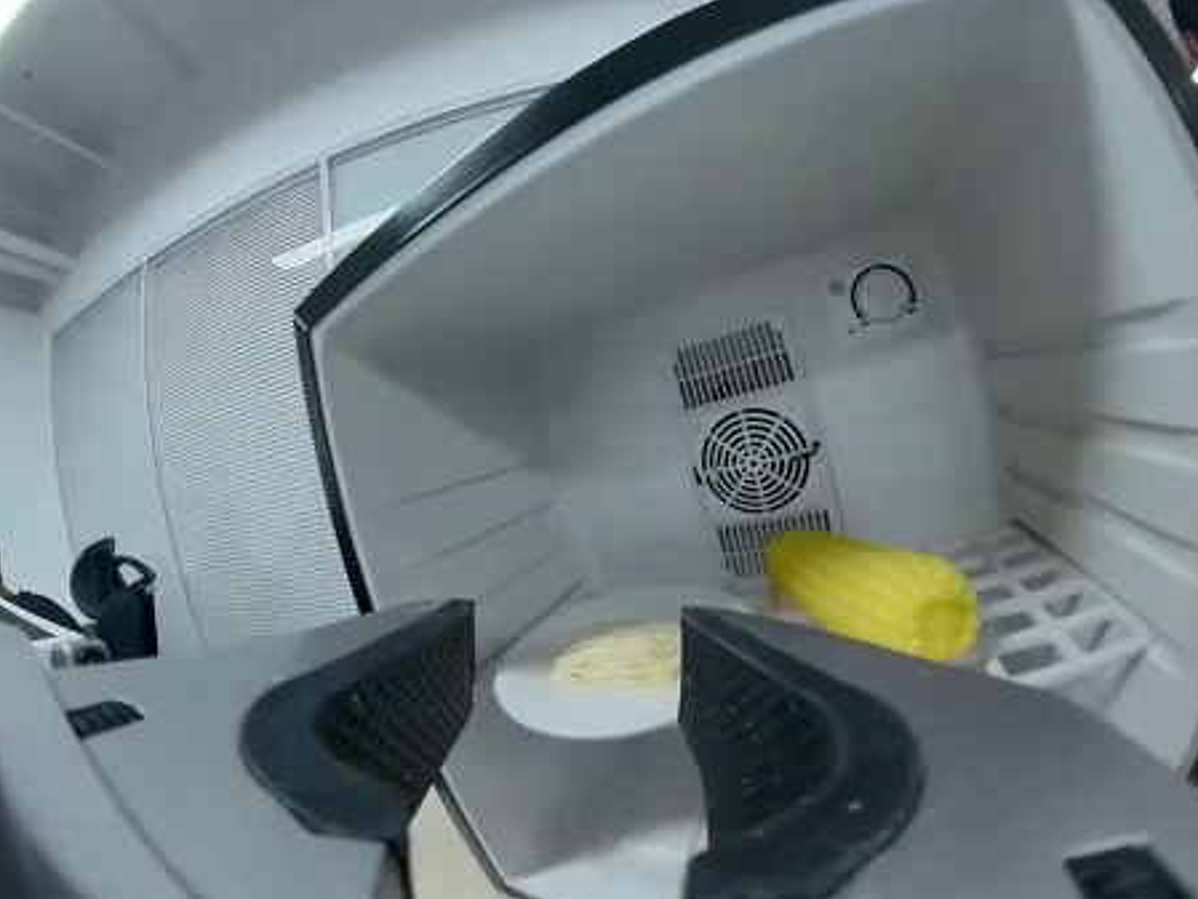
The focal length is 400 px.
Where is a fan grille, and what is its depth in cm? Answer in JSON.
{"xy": [759, 460], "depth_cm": 27.9}
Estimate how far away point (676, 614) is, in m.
0.230
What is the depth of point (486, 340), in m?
0.285
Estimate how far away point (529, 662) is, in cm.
22.0
